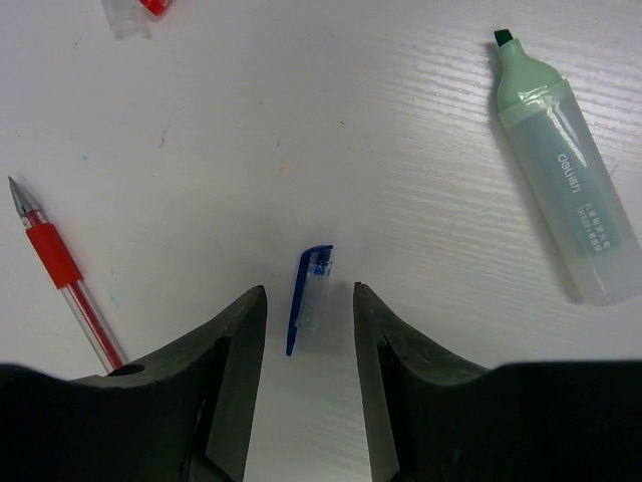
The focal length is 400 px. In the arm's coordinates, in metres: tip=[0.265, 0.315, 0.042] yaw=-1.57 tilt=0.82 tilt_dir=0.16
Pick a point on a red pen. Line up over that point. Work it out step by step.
Red pen: at (65, 271)
Going straight down, the gripper lands at: (316, 288)
Offset right in the picture ~ -0.112 m
Offset up in the picture ~ 0.006 m
Picture right, in the arm's axes = (cos(yaw), sin(yaw)) = (cos(-1.57), sin(-1.57)) = (0.001, -1.000)
Picture up, in the arm's axes = (-sin(yaw), cos(yaw)) = (1.000, 0.001)
Move = offset right * picture right + offset up * picture up = -0.112 * (0.001, -1.000) + 0.006 * (1.000, 0.001) = (0.006, 0.112) m
New position = tip + move = (0.265, 0.315) + (0.006, 0.112) = (0.271, 0.427) m
Length of the move = sqrt(0.006**2 + 0.112**2) = 0.112 m
Already lined up (within 0.02 m)? 0.112 >= 0.02, so no
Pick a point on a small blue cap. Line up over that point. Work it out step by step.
Small blue cap: at (310, 298)
Going straight down, the gripper lands at: (316, 288)
Offset right in the picture ~ -0.003 m
Offset up in the picture ~ -0.005 m
Picture right, in the arm's axes = (cos(yaw), sin(yaw)) = (cos(-1.57), sin(-1.57)) = (0.001, -1.000)
Picture up, in the arm's axes = (-sin(yaw), cos(yaw)) = (1.000, 0.001)
Move = offset right * picture right + offset up * picture up = -0.003 * (0.001, -1.000) + (-0.005) * (1.000, 0.001) = (-0.005, 0.003) m
New position = tip + move = (0.265, 0.315) + (-0.005, 0.003) = (0.260, 0.318) m
Length of the move = sqrt((-0.005)**2 + 0.003**2) = 0.006 m
Already lined up (within 0.02 m)? 0.006 < 0.02, so yes
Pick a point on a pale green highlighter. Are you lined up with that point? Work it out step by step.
Pale green highlighter: at (568, 216)
Going straight down, the gripper lands at: (316, 288)
Offset right in the picture ~ 0.093 m
Offset up in the picture ~ 0.028 m
Picture right, in the arm's axes = (cos(yaw), sin(yaw)) = (cos(-1.57), sin(-1.57)) = (0.001, -1.000)
Picture up, in the arm's axes = (-sin(yaw), cos(yaw)) = (1.000, 0.001)
Move = offset right * picture right + offset up * picture up = 0.093 * (0.001, -1.000) + 0.028 * (1.000, 0.001) = (0.028, -0.093) m
New position = tip + move = (0.265, 0.315) + (0.028, -0.093) = (0.293, 0.222) m
Length of the move = sqrt(0.028**2 + (-0.093)**2) = 0.097 m
Lined up (within 0.02 m)? 0.097 >= 0.02, so no
